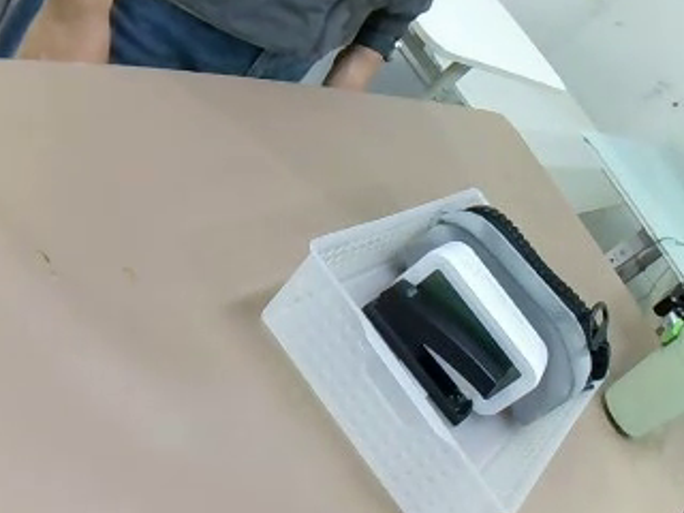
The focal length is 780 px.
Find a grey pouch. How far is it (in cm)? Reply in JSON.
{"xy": [571, 328], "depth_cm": 62.4}
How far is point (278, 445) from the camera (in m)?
0.47
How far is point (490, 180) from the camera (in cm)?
95.8
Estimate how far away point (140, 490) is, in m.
0.38
